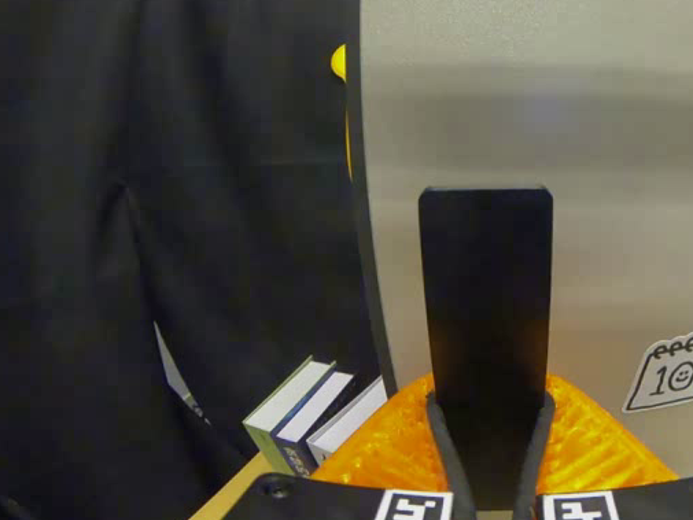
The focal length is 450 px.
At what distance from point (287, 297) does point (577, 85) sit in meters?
0.70

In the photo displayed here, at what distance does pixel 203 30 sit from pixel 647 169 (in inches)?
32.79

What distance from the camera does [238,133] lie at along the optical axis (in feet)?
2.40

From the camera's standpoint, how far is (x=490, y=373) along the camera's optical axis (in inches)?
4.58

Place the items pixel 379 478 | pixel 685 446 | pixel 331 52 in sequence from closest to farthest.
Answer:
pixel 379 478 → pixel 685 446 → pixel 331 52

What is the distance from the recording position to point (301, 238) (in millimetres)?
736

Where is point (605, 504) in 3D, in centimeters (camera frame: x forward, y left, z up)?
(6.4, -4.2, -5.7)

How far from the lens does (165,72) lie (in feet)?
2.50

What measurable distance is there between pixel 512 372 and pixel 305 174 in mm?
625

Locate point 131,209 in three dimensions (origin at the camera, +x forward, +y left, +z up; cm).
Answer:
(87.0, 46.4, 9.6)

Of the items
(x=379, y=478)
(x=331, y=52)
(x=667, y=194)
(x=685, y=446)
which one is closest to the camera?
(x=379, y=478)

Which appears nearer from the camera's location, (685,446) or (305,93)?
(685,446)

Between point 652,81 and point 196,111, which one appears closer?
point 652,81

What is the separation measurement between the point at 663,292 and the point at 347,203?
0.57 m

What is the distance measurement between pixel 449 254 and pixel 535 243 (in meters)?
0.02

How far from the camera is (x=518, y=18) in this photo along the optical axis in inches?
4.44

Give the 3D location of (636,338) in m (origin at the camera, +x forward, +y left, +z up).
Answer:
(0.142, -0.104, -0.038)

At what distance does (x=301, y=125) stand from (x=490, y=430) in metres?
0.64

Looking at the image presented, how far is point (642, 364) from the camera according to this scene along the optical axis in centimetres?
14.6

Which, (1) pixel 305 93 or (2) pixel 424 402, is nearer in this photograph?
(2) pixel 424 402

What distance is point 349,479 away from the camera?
9.5 cm

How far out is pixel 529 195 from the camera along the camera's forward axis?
0.330 ft

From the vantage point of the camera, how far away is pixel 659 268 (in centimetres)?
12.8
